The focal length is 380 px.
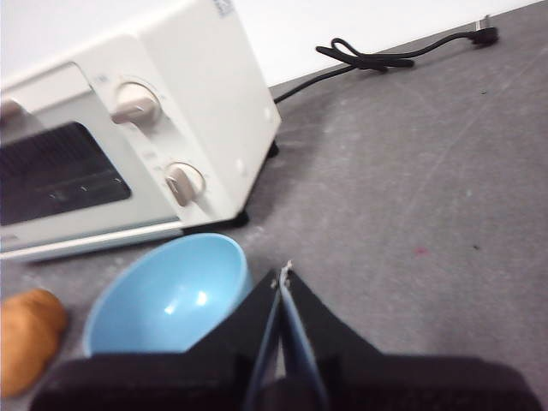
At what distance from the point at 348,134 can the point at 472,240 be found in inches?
9.60

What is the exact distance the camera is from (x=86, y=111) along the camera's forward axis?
0.329 metres

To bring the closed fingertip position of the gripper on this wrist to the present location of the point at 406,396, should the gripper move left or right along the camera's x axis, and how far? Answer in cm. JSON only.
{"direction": "right", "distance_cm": 1.7}

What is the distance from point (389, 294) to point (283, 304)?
181 millimetres

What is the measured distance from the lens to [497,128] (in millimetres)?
382

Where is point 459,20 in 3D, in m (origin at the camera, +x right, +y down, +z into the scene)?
(0.300, -0.309, 0.652)

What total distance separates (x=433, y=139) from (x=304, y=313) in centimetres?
35.9

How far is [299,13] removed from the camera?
27.20 inches

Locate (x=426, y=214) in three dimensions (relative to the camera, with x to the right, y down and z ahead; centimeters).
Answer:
(12.1, 0.9, 32.1)

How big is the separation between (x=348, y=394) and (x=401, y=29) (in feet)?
2.405

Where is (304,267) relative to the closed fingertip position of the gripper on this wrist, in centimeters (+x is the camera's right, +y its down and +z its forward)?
(2.0, 2.8, 19.1)

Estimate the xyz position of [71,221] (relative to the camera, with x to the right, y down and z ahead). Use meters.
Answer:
(-0.233, 0.019, 0.432)

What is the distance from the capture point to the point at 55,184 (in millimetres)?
401

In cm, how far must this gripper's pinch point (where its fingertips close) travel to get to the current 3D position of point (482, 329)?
15.8

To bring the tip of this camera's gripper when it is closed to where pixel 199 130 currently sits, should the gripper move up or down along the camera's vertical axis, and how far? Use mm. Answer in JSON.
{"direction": "up", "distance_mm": 89}

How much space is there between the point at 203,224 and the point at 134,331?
0.146 metres

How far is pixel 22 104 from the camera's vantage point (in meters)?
0.334

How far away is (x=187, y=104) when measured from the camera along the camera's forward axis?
321 millimetres

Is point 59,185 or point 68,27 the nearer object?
point 59,185

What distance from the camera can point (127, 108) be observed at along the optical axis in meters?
0.300

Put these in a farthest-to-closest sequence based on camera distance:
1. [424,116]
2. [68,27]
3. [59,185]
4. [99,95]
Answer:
[68,27]
[424,116]
[59,185]
[99,95]

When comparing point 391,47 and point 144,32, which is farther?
point 391,47

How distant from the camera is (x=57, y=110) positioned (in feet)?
1.095

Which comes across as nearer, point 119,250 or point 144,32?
point 144,32

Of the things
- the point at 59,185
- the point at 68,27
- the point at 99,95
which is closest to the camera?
the point at 99,95

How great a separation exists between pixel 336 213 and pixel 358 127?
0.177 metres

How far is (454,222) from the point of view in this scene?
30.3cm
